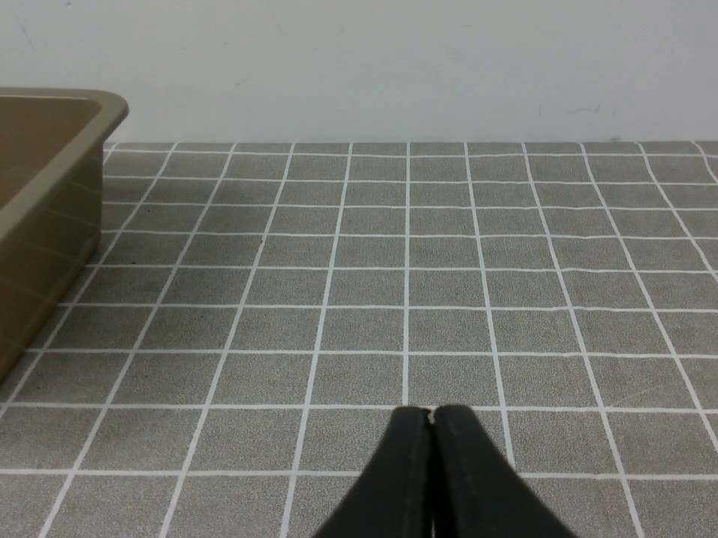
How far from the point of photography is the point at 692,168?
0.516m

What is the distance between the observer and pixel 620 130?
56.6 cm

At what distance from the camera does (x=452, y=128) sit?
1.893 feet

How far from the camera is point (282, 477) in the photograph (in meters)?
0.296

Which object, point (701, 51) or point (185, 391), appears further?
point (701, 51)

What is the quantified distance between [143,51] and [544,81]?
32.0 centimetres

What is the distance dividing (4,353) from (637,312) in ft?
1.100

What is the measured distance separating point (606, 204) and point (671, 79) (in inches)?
5.73

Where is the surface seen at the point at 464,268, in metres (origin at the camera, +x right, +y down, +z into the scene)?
(0.066, 0.000, 0.419)

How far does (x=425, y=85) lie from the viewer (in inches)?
21.88

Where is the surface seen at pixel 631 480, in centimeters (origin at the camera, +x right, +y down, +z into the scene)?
(11.7, 9.1, 28.4)

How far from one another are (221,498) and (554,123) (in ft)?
1.374

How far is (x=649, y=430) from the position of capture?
0.306 meters

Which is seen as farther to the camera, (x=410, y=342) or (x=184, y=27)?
(x=184, y=27)

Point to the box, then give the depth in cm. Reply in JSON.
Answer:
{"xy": [13, 223], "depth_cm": 32.1}

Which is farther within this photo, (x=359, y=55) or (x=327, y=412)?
(x=359, y=55)

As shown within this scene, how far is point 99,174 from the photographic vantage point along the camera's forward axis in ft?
1.392

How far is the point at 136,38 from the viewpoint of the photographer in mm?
551
